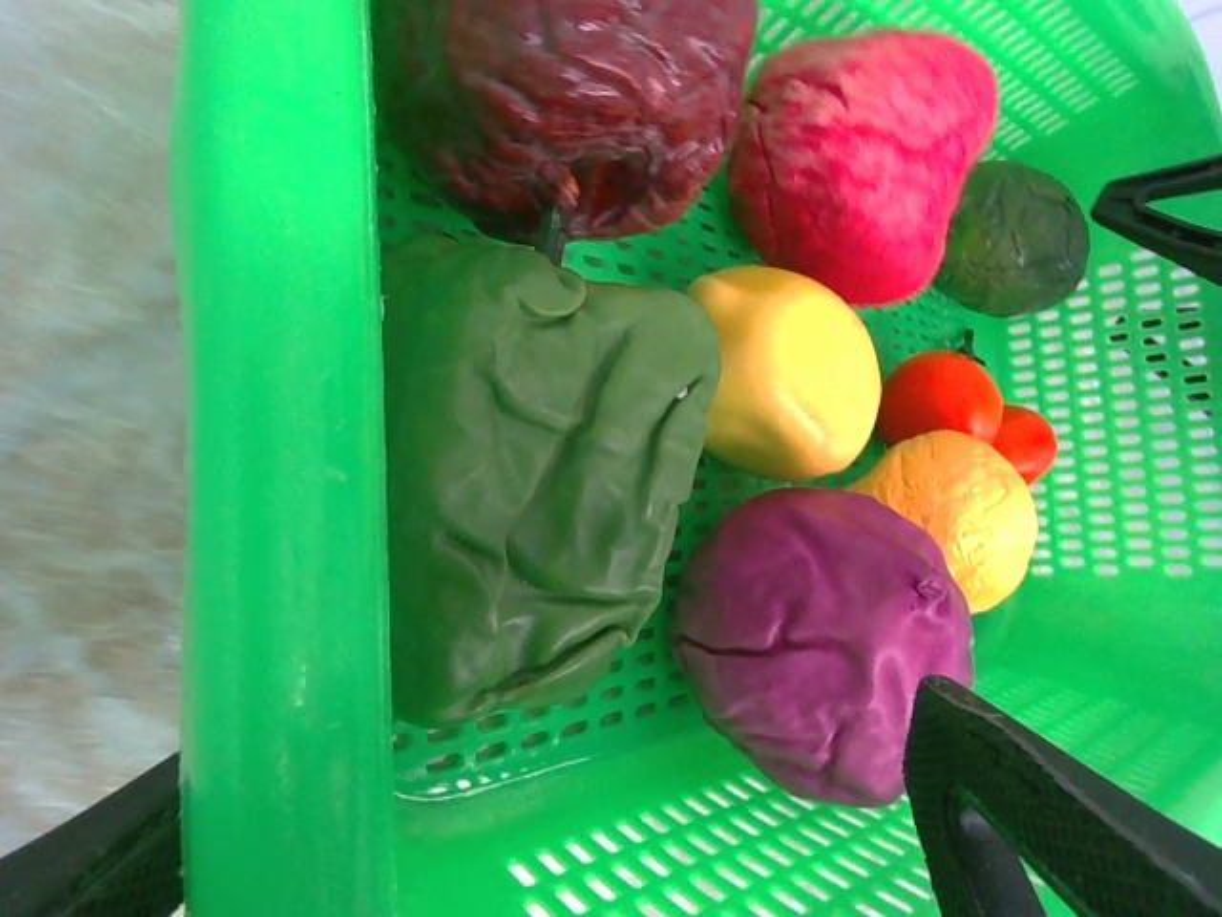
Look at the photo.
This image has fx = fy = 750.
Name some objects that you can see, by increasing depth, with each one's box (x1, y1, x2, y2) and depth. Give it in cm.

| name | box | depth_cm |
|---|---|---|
| dark green bell pepper | [384, 237, 720, 726] | 11.9 |
| yellow lemon | [689, 266, 882, 481] | 18.2 |
| pink red plush fruit | [727, 29, 999, 306] | 18.9 |
| yellow lemon | [852, 432, 1039, 613] | 22.3 |
| red tomato | [876, 352, 1004, 445] | 24.5 |
| red tomato | [993, 405, 1058, 483] | 26.6 |
| dark green avocado | [936, 160, 1090, 317] | 28.5 |

